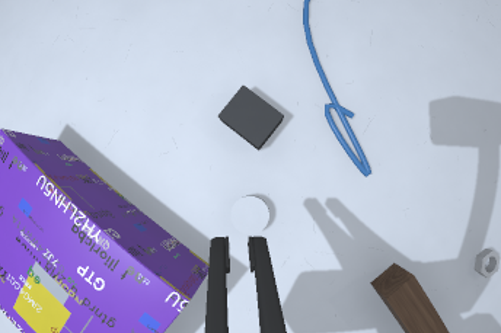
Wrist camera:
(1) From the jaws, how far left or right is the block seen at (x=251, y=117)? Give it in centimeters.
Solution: 1.9 centimeters right
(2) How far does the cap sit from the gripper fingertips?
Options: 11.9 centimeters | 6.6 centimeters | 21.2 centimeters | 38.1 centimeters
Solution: 11.9 centimeters
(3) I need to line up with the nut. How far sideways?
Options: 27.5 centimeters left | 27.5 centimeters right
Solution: 27.5 centimeters right
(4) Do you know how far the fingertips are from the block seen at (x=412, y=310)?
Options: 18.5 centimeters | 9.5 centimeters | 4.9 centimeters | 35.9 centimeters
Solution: 18.5 centimeters
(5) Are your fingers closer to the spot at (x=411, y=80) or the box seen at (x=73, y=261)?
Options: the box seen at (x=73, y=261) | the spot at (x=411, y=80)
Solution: the box seen at (x=73, y=261)
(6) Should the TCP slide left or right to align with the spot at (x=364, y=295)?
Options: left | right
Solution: right
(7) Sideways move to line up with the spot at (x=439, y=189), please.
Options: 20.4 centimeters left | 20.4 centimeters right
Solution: 20.4 centimeters right
